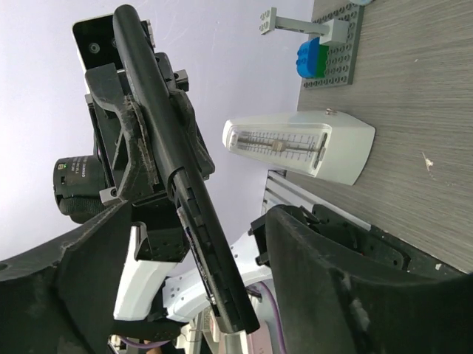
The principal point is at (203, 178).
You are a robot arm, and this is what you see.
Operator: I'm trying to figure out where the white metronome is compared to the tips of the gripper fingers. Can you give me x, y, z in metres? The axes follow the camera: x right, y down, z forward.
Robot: (0.163, -0.066, 0.306)
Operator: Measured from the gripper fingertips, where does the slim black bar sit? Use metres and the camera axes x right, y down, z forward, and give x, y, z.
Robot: (-0.009, -0.029, -0.025)
